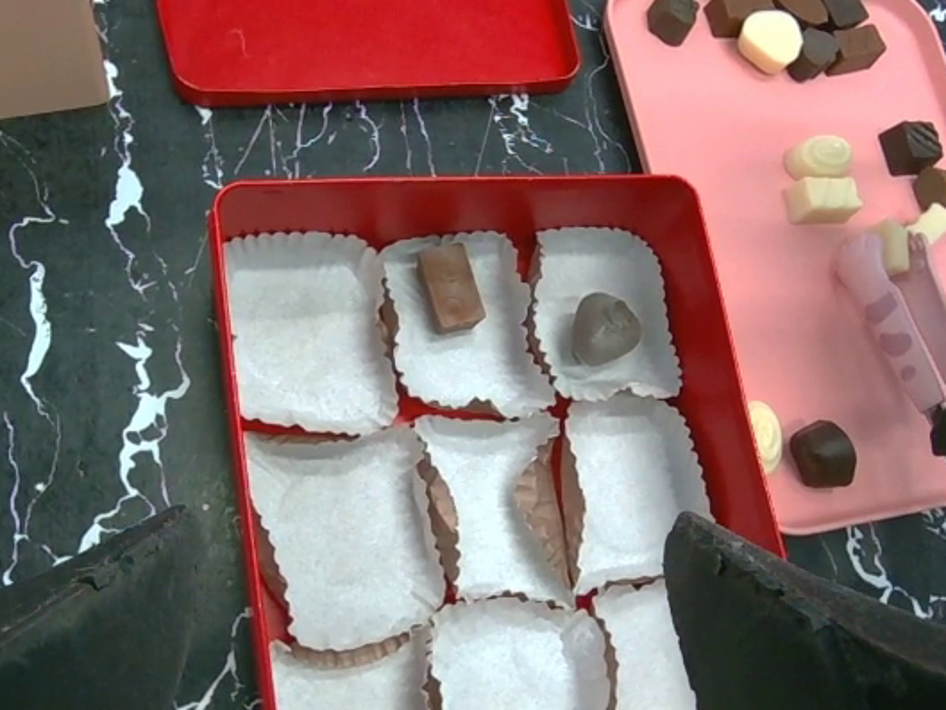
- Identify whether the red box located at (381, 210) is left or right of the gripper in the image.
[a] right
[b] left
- b
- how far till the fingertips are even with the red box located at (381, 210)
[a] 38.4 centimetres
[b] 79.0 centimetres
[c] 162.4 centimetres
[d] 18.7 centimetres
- d
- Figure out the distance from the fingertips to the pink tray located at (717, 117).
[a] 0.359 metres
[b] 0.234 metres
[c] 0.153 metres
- a
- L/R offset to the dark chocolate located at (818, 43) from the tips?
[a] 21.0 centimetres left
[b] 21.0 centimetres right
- b
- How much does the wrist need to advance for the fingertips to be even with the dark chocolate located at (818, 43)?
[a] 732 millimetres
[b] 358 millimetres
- b
